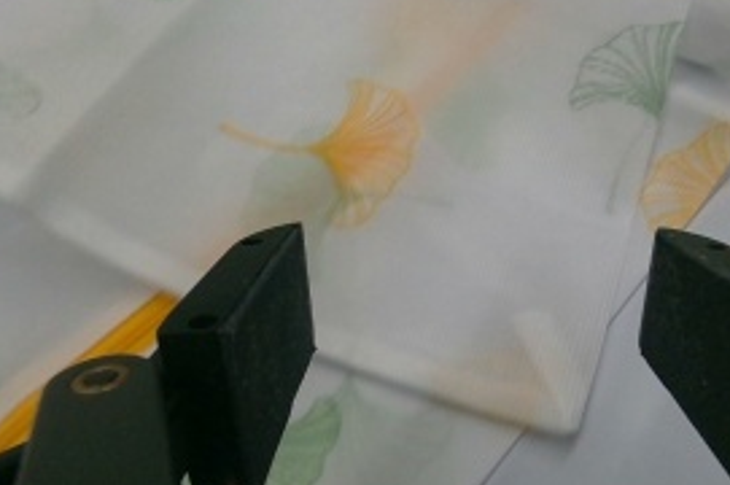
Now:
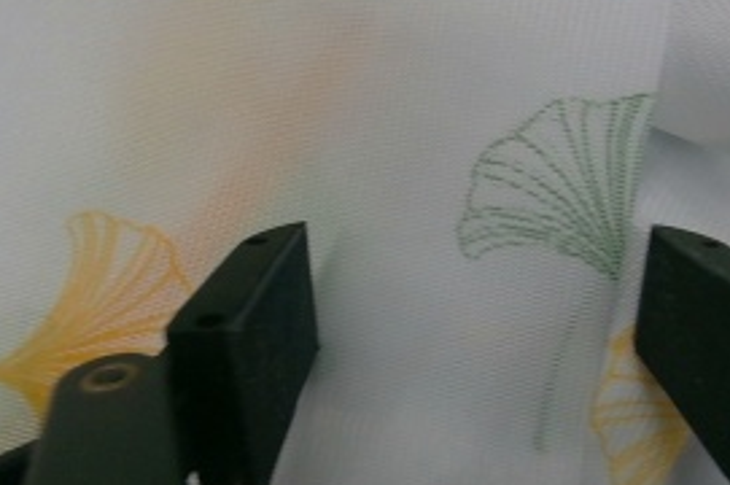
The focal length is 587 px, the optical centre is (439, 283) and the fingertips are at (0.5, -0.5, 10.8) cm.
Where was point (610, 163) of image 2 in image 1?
[660, 58]
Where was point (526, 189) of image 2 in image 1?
[610, 72]
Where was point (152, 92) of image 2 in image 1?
[394, 22]
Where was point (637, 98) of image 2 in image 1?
[674, 24]
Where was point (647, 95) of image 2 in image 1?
[680, 22]
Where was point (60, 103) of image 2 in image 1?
[342, 24]
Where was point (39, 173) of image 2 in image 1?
[330, 58]
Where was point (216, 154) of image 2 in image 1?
[430, 57]
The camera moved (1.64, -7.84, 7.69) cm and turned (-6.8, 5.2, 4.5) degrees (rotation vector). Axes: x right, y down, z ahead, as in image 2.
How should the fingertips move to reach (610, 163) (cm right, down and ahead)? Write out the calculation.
In image 1: (660, 58)
Lens distortion: small
Corrected for the turn = (660, 58) rotated by (6.8, -5.2, -4.5) degrees = (590, -34)
Disparity in y = -34 - 163 = -197 px
Pixels from centre = -34 - 283 = -317 px
Depth = (focal length * move down - pixels from centre * move ahead) / disparity = (587 * (-7.84) - (-317) * 7.69) / (-197) = (-4602.08 - (-2437.73)) / (-197) = -2164.35 / (-197) = 11.0 cm
Right of the camera = (x - centre x) * depth / focal length = (610 - 439) * 11.0 / 587 = 3.2 cm
Down from the camera = (y - centre y) * depth / focal length = (163 - 283) * 11.0 / 587 = -2.2 cm
From the fingertips = (right, down, depth) - fingertips = (3.2, -2.2, 11.0) - (0.5, -0.5, 10.8) = (2.7, -1.7, 0.2) cm
If I closed now, would that point be between the fingertips? maybe
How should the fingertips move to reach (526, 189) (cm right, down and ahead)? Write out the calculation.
In image 1: (610, 72)
Lens distortion: small
Corrected for the turn = (610, 72) rotated by (6.8, -5.2, -4.5) degrees = (541, -16)
Disparity in y = -16 - 189 = -205 px
Pixels from centre = -16 - 283 = -299 px
Depth = (focal length * move down - pixels from centre * move ahead) / disparity = (587 * (-7.84) - (-299) * 7.69) / (-205) = (-4602.08 - (-2299.31)) / (-205) = -2302.77 / (-205) = 11.2 cm
Right of the camera = (x - centre x) * depth / focal length = (526 - 439) * 11.2 / 587 = 1.7 cm
Down from the camera = (y - centre y) * depth / focal length = (189 - 283) * 11.2 / 587 = -1.8 cm
From the fingertips = (right, down, depth) - fingertips = (1.7, -1.8, 11.2) - (0.5, -0.5, 10.8) = (1.2, -1.3, 0.4) cm
If I closed now, would that point be between the fingertips? maybe
